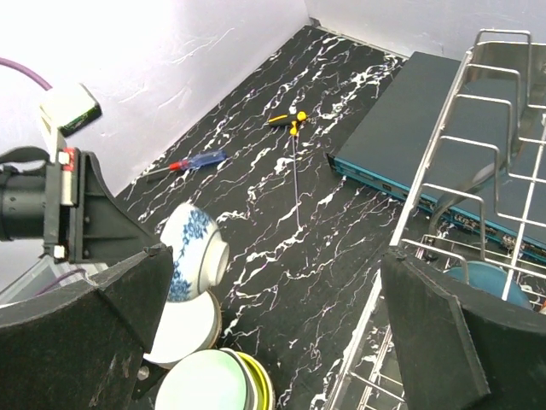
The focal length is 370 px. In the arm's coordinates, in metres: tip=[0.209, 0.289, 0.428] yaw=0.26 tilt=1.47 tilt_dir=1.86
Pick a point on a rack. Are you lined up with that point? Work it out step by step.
Rack: at (544, 66)
Going straight down, the gripper lands at: (374, 391)
Offset right in the image ≈ 0.157 m
Offset up in the image ≈ 0.128 m
Image right, in the arm's axes = (cos(yaw), sin(yaw)) = (cos(0.26), sin(0.26)) = (0.966, 0.257)
Image up, in the arm's axes = (-sin(yaw), cos(yaw)) = (-0.257, 0.966)
Move = offset right · image right + offset up · image up = 0.157 · (0.966, 0.257) + 0.128 · (-0.257, 0.966) = (0.119, 0.164) m
Goal = tip + move = (0.209, 0.289) + (0.119, 0.164) = (0.328, 0.453) m
Length of the move = √(0.119² + 0.164²) = 0.203 m
Lined up (within 0.02 m)? 0.203 ≥ 0.02, so no
